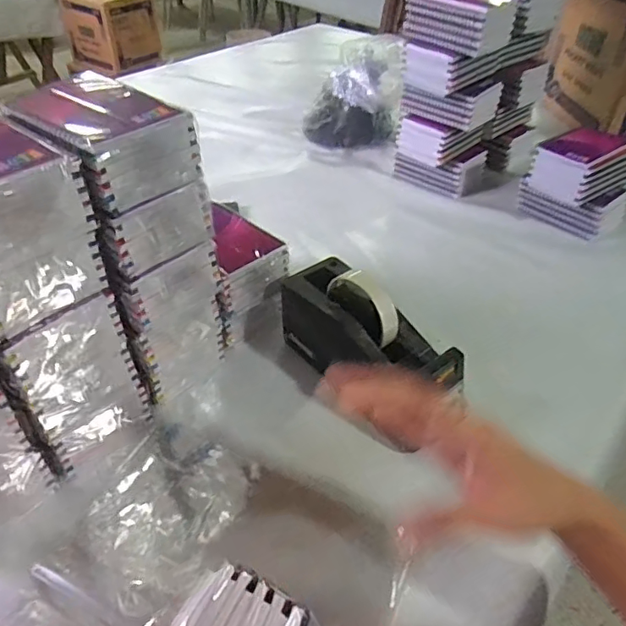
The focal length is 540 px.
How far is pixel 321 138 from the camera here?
0.95m

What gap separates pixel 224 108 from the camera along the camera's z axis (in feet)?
3.65

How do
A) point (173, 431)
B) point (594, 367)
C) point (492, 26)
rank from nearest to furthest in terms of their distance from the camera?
point (173, 431)
point (594, 367)
point (492, 26)

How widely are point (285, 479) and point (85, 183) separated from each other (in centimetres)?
29.6

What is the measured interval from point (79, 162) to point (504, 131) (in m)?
0.77

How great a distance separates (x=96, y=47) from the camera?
6.959ft

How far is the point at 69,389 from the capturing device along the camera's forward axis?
0.45 meters

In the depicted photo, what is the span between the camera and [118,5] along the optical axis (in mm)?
2030

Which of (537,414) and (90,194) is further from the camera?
(537,414)

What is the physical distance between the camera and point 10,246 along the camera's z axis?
1.142ft

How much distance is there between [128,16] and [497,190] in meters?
1.84

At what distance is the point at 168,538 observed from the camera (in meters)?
0.46

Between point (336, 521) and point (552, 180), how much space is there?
1.813 ft

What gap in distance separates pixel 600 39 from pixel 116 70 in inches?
69.98

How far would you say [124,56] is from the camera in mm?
2099

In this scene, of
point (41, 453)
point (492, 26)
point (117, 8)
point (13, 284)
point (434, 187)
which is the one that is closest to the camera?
point (13, 284)

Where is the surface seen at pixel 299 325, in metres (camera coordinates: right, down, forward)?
(-0.014, 0.012, 0.566)

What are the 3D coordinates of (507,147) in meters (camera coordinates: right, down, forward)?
(0.329, -0.280, 0.893)

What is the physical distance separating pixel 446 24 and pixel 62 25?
2.00 m

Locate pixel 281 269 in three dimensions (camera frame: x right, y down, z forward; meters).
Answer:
(-0.034, -0.048, 0.588)

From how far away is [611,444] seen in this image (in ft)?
1.81

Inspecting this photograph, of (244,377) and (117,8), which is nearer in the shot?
(244,377)

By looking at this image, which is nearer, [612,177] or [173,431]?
[173,431]
